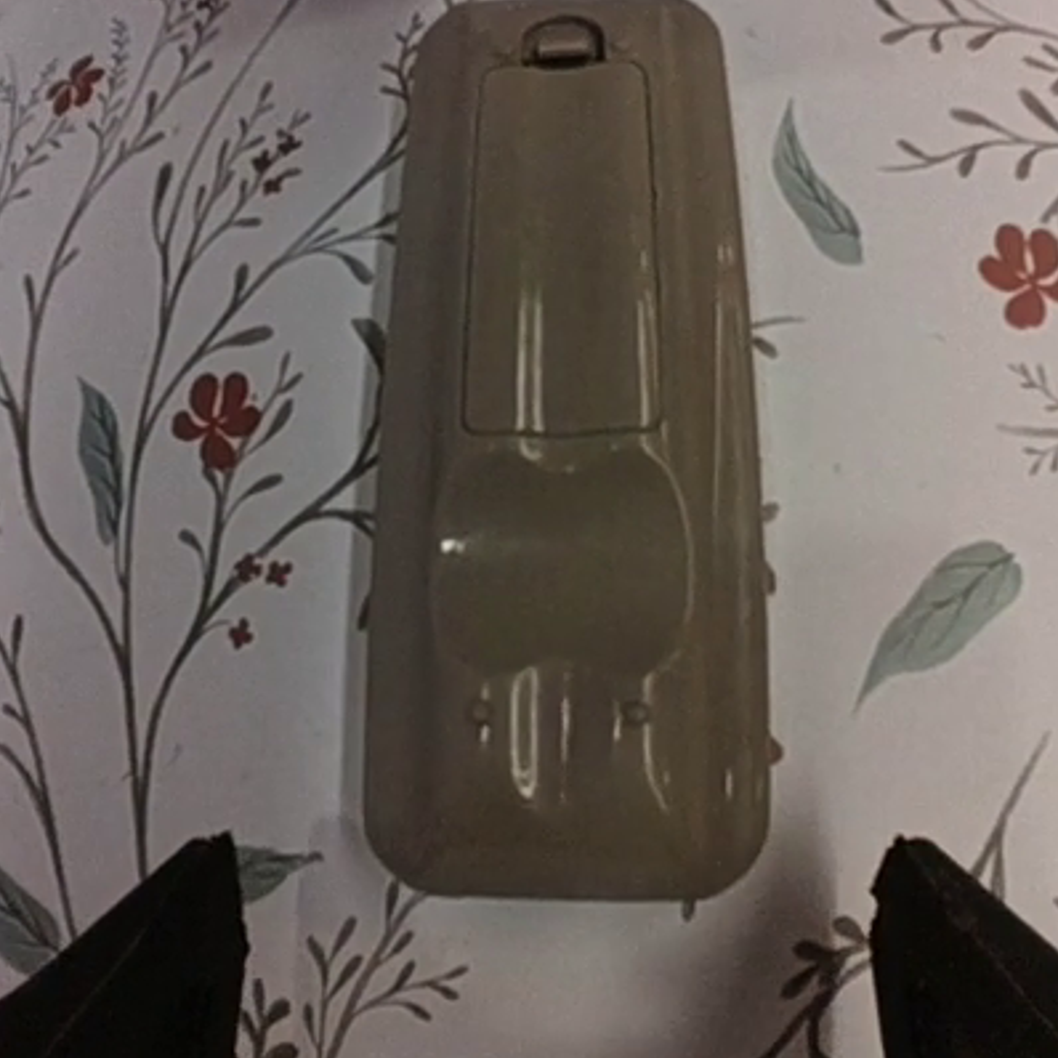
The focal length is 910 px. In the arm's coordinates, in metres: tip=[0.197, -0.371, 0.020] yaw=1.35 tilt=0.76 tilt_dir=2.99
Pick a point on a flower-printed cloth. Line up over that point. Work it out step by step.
Flower-printed cloth: at (65, 67)
Spot straight below the gripper: (558, 893)
Gap right in the picture ≈ -0.106 m
Gap up in the picture ≈ 0.145 m
Picture right, in the arm's axes = (cos(yaw), sin(yaw)) = (cos(1.35), sin(1.35)) = (0.219, 0.976)
Picture up, in the arm's axes = (-sin(yaw), cos(yaw)) = (-0.976, 0.219)
Move = gap right × picture right + gap up × picture up = -0.106 × (0.219, 0.976) + 0.145 × (-0.976, 0.219) = (-0.165, -0.072) m
New position = tip + move = (0.197, -0.371) + (-0.165, -0.072) = (0.032, -0.443) m
Length of the move = √((-0.165)² + (-0.072)²) = 0.180 m
Already lined up (within 0.02 m)? 0.180 ≥ 0.02, so no
